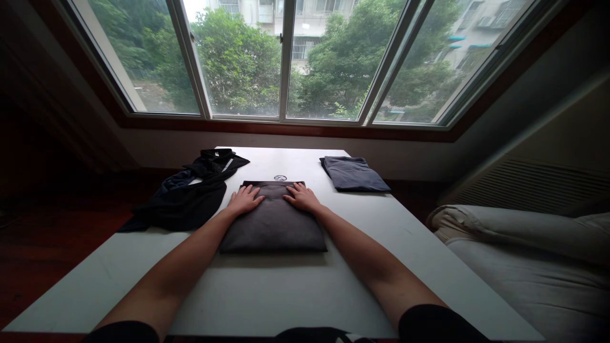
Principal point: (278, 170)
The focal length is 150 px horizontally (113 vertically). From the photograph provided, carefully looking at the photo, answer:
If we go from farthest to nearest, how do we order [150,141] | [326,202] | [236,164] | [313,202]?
[150,141] → [236,164] → [326,202] → [313,202]

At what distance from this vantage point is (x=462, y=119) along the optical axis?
1332 mm

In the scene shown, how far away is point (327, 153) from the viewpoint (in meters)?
1.00

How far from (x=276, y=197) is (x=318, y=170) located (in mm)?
351

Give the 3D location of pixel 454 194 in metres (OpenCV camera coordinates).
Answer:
(1.880, 0.340, 1.585)

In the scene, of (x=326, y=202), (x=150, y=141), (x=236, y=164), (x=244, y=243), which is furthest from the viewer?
(x=150, y=141)

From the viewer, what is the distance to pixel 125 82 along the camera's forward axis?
1318mm

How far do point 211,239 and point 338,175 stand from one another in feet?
1.91

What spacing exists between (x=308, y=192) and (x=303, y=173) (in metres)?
0.24

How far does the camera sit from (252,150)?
98.7 centimetres

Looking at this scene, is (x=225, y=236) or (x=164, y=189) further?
(x=164, y=189)

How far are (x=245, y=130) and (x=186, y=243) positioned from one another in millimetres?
1397

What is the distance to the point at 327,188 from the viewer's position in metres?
0.65

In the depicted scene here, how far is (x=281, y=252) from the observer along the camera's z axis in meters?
0.37

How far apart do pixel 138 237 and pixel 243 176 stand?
0.43 metres

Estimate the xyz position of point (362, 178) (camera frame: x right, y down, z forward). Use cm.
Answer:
(37.5, 4.7, 66.5)

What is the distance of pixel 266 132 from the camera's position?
1.54 metres

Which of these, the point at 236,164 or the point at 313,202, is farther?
the point at 236,164

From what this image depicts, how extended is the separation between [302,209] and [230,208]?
0.22 meters

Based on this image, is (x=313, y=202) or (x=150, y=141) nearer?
(x=313, y=202)

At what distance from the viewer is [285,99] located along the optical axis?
1.18m

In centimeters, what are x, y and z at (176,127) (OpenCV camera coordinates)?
(-100.8, -57.2, 146.7)

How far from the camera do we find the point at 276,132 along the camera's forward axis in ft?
5.06
